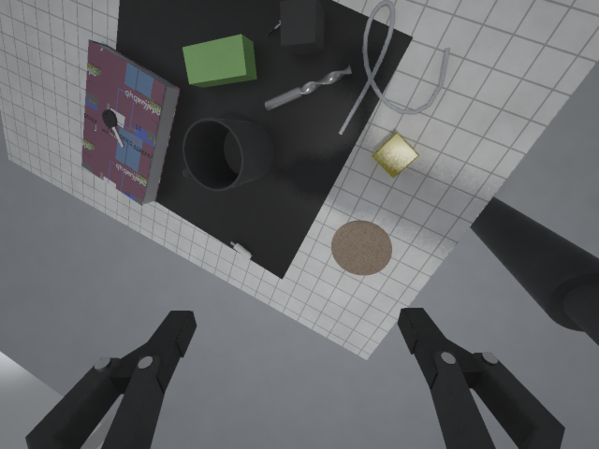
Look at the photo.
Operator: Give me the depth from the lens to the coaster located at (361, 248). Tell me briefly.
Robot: Roughly 0.385 m.
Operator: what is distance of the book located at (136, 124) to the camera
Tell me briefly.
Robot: Approximately 0.406 m.
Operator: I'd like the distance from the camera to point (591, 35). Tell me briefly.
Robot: About 0.242 m.
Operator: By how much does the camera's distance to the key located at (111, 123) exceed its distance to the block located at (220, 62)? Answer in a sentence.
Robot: The key located at (111, 123) sits 0.086 m further back.
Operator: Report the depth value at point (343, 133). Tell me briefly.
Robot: Estimated at 0.341 m.
